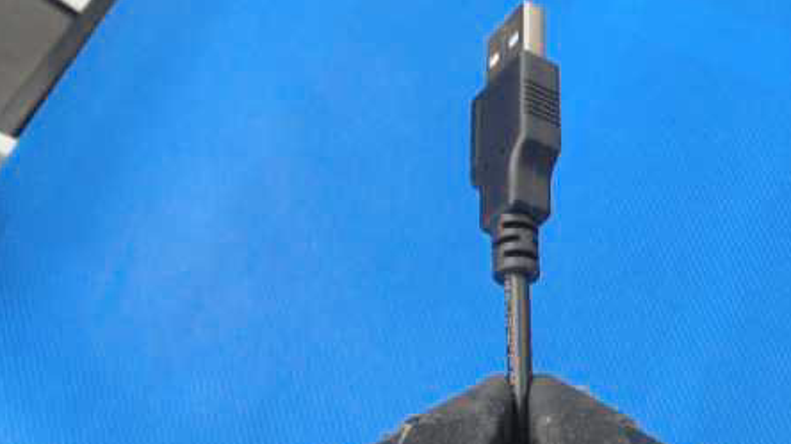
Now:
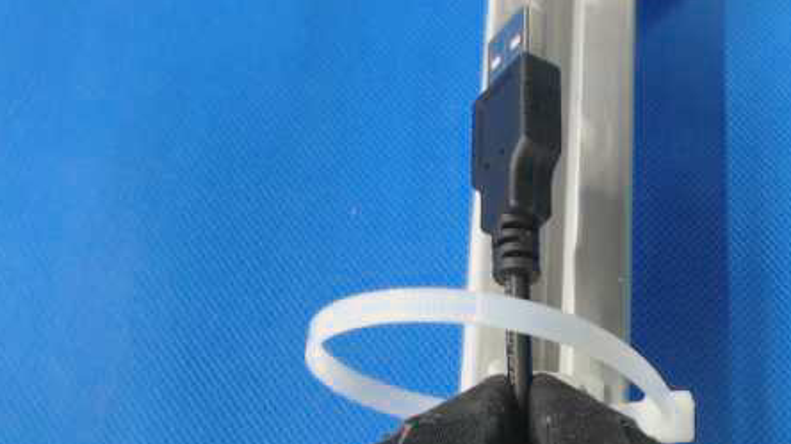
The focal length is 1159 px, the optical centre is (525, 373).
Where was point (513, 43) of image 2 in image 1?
moved
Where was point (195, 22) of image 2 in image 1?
out of view
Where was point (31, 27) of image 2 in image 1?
[674, 207]
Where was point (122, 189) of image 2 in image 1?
[740, 403]
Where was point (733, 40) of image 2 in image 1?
out of view
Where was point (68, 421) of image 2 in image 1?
out of view
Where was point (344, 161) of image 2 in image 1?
out of view
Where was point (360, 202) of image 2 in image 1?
out of view
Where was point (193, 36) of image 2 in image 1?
out of view
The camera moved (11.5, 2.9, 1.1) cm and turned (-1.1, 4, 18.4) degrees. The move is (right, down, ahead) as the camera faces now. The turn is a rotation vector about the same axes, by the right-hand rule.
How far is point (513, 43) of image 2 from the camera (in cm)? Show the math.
Match in image 1: it moved, so can't triangulate
Depth ≈ 17.1 cm
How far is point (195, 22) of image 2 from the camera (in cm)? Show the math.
Match in image 1: out of view, so can't triangulate
Depth ≈ 26.7 cm
